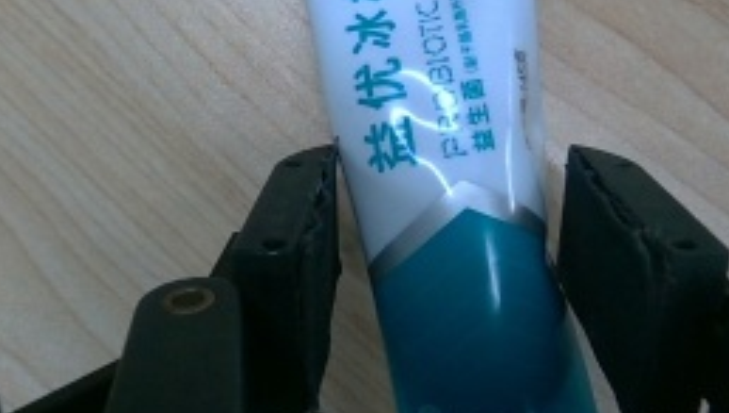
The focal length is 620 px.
Prompt: Point (x=329, y=185) — depth?
A: 9 centimetres
B: 14 centimetres
Response: A

Prompt: How far from the camera would you say point (x=80, y=15) is?
A: 6 centimetres
B: 12 centimetres
Response: B

Prompt: What margin of depth does point (x=97, y=278) have over point (x=360, y=41)?
A: 3 centimetres
B: 2 centimetres
Response: A

Prompt: Roughly how far is point (x=329, y=185) from point (x=1, y=83) in the actual scene?
A: 16 centimetres
B: 8 centimetres
C: 77 centimetres
D: 35 centimetres
Response: B

Prompt: camera to point (x=303, y=12) distance pls
A: 12 centimetres
B: 21 centimetres
C: 7 centimetres
Response: A

